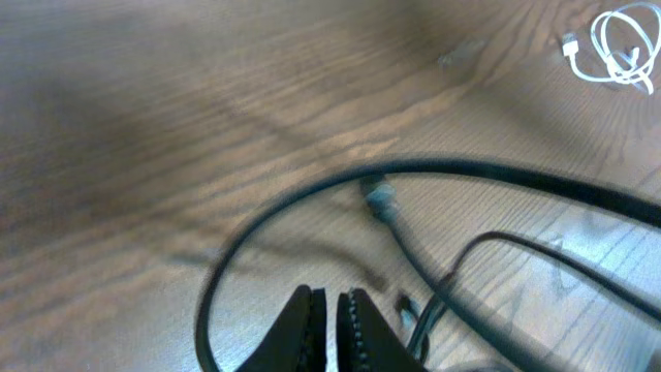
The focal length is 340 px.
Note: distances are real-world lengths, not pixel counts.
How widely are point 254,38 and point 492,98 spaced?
0.260m

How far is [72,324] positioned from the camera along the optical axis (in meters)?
0.184

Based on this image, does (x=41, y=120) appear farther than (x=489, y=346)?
No

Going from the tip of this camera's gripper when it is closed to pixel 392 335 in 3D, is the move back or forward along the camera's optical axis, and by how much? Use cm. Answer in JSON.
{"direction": "back", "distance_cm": 2.8}

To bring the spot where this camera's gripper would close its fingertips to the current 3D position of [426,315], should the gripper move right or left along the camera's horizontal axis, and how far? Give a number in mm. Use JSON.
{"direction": "right", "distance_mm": 76}

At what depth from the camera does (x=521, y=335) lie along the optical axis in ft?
0.991

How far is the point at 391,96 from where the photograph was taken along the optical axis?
31.4 cm

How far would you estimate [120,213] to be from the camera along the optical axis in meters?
0.206

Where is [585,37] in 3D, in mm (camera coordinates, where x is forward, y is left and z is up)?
(485, -368, 217)

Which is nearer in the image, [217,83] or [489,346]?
[217,83]

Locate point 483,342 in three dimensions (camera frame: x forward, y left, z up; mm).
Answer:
(284, -129, -133)

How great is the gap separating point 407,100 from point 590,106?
0.301m

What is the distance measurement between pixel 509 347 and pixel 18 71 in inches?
16.49

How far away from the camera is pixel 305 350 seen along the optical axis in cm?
6.7

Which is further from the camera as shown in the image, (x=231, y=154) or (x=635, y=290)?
(x=635, y=290)

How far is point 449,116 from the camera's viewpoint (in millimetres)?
337

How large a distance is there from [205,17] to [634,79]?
617mm

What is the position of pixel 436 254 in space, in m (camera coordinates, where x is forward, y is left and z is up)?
(0.289, -0.089, -0.059)

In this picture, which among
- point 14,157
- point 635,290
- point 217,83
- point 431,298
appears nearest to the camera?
point 14,157

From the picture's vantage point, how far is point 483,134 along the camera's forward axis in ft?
1.148

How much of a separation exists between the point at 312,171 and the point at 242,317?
116 mm

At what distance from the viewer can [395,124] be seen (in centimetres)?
30.7

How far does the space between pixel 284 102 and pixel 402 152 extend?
112mm

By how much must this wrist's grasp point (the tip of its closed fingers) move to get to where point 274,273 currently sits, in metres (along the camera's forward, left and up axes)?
(0.137, 0.040, -0.026)

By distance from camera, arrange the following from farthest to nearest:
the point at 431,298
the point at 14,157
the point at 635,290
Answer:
the point at 635,290 > the point at 431,298 > the point at 14,157

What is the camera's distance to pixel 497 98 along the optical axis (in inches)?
14.68

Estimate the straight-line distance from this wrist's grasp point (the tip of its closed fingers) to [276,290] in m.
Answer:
0.145
